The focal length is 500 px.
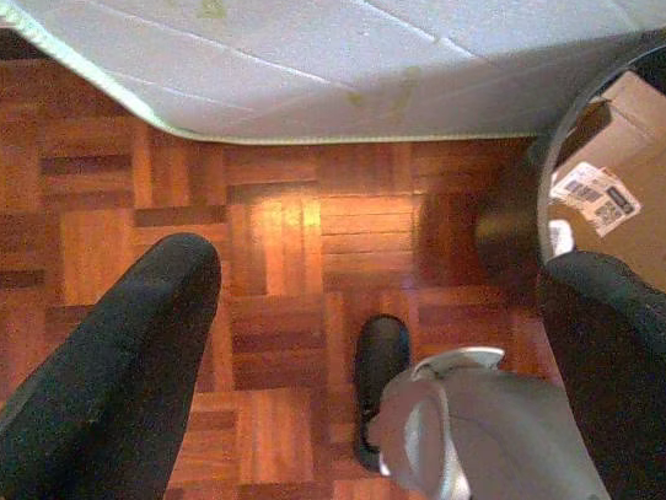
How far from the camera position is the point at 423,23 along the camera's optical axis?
31.3 centimetres

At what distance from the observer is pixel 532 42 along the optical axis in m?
0.350

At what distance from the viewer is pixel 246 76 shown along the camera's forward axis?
386 mm

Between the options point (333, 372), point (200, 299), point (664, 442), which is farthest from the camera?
point (333, 372)

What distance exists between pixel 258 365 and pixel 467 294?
290 millimetres

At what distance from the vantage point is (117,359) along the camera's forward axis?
6.2 cm

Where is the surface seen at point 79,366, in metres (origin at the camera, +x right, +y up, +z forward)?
(-0.031, -0.014, 0.061)

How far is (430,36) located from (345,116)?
0.192m

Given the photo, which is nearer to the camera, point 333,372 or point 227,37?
point 227,37

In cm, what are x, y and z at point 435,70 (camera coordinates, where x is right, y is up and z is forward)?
(8.0, 14.2, 39.1)

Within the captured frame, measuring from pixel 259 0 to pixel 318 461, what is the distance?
0.559 metres

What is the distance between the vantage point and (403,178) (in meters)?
0.653

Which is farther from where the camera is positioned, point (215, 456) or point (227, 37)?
point (215, 456)

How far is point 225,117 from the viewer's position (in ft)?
1.615

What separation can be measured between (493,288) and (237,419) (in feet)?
1.239

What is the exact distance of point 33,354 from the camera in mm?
656

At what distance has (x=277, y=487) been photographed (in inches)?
25.60

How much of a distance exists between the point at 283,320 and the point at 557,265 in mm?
575

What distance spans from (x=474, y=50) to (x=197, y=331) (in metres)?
0.338

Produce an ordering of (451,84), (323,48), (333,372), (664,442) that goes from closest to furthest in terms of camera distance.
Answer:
(664,442) → (323,48) → (451,84) → (333,372)

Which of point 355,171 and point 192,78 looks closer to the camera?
point 192,78

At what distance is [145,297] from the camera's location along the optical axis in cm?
7.3

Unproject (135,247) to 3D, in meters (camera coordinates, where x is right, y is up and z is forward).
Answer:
(-0.262, 0.003, 0.658)
